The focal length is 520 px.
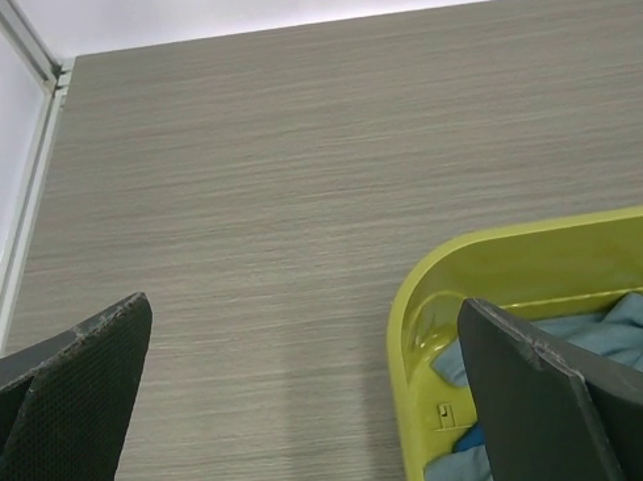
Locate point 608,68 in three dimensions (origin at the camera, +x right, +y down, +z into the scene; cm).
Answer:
(33.4, -20.0, 59.8)

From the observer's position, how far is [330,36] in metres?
0.676

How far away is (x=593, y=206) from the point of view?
1.669ft

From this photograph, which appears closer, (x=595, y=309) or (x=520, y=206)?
(x=595, y=309)

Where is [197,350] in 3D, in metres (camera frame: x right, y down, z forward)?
(-0.115, 0.102, 0.480)

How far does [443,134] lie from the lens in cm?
57.5

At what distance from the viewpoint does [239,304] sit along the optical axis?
498 millimetres

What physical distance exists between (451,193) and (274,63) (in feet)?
0.961

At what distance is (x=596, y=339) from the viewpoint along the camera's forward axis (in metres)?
0.394

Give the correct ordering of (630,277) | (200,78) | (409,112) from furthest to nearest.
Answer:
1. (200,78)
2. (409,112)
3. (630,277)

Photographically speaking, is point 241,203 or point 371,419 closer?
point 371,419

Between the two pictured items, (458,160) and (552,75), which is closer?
(458,160)

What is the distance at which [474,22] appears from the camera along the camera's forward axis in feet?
2.164

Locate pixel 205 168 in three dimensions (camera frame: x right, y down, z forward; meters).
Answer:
(-0.131, -0.081, 0.587)

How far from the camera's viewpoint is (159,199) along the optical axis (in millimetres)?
572

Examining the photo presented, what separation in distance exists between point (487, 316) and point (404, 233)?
39.0 centimetres

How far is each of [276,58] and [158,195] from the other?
0.239m

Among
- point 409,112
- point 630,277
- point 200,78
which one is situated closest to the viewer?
point 630,277

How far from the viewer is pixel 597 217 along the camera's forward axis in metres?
0.322

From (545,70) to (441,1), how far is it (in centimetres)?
17.6

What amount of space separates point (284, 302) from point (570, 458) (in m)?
0.413

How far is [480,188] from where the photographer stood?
1.751ft

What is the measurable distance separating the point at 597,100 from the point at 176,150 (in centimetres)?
48.3
